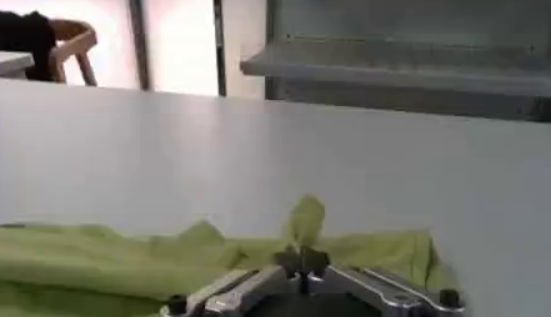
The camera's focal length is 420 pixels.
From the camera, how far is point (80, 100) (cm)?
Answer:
About 62.4 centimeters.
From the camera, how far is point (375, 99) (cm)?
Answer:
About 147.4 centimeters.
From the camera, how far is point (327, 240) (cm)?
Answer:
About 28.8 centimeters.
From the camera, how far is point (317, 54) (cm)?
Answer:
About 124.7 centimeters.
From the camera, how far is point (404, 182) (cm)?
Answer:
About 37.8 centimeters.
